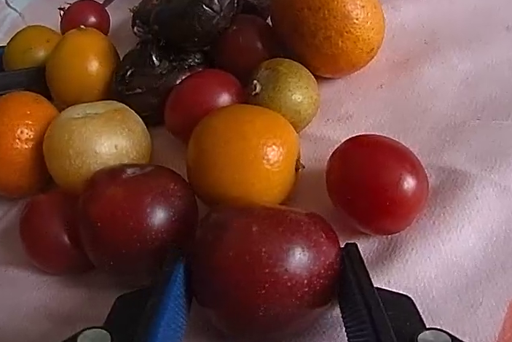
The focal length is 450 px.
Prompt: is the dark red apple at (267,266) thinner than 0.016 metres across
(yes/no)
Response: no

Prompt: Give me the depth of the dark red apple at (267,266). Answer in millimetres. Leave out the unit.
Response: 101

